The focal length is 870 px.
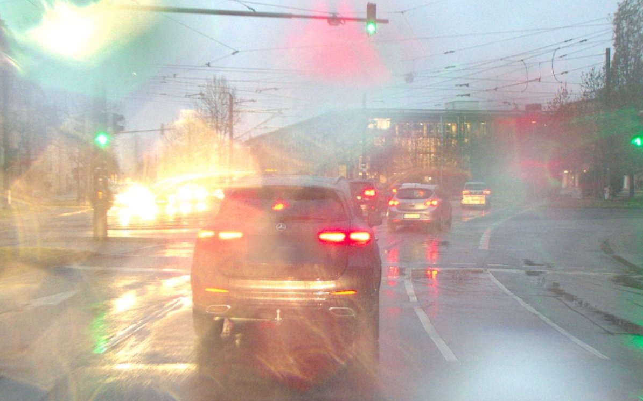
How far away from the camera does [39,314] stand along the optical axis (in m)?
9.93

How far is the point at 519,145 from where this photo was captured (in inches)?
2829

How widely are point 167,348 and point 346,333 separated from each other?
156 centimetres

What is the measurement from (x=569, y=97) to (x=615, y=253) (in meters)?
39.0

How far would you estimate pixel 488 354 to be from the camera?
26.9ft

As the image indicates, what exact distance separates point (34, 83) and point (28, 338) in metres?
42.5

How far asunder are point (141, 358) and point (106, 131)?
50.5ft

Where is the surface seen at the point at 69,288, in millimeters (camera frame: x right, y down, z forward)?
(-3678, 1223, 12603)

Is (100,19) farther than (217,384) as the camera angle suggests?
Yes

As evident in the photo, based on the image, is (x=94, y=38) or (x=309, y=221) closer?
(x=309, y=221)

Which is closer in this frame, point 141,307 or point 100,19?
point 141,307

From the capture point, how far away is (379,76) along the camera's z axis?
7.64m

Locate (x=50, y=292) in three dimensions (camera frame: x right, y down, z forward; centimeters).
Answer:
(-380, 123, 1211)

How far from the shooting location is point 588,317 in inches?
418

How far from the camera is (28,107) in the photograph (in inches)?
1972

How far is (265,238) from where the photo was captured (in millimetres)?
7671

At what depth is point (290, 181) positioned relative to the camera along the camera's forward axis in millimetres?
7707

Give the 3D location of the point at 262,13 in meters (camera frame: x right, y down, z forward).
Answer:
(-1.62, -4.90, 23.80)

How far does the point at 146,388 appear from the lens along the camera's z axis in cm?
740

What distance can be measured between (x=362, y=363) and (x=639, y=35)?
67.5 ft

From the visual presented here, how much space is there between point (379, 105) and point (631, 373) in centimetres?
302
